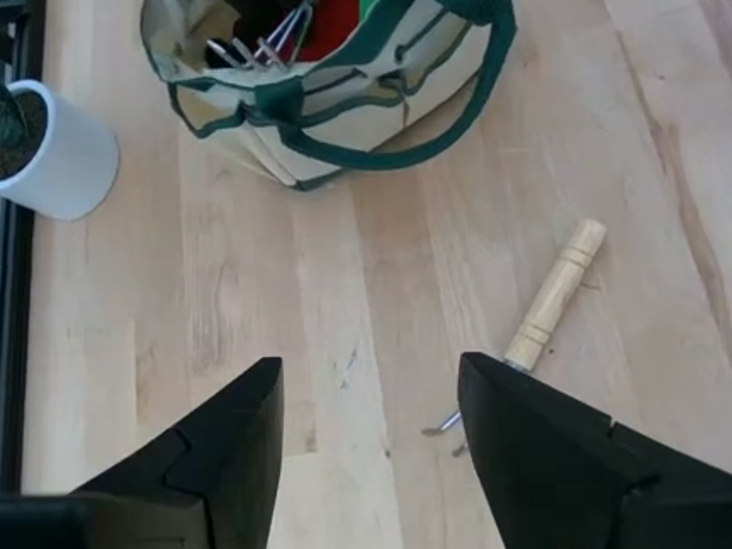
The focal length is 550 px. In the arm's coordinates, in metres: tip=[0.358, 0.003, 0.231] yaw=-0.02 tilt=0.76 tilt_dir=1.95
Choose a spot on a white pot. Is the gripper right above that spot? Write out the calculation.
White pot: at (46, 145)
Going straight down, the gripper lands at: (476, 435)
Offset right in the picture ≈ -0.284 m
Offset up in the picture ≈ 0.211 m
Picture right, in the arm's axes = (cos(yaw), sin(yaw)) = (cos(-0.02), sin(-0.02)) = (1.000, -0.020)
Picture up, in the arm's axes = (-sin(yaw), cos(yaw)) = (0.020, 1.000)
Move = offset right × picture right + offset up × picture up = -0.284 × (1.000, -0.020) + 0.211 × (0.020, 1.000) = (-0.280, 0.217) m
Target = tip + move = (0.358, 0.003) + (-0.280, 0.217) = (0.078, 0.220) m
Length of the move = √((-0.280)² + 0.217²) = 0.354 m
Lined up (within 0.02 m)? 0.354 ≥ 0.02, so no
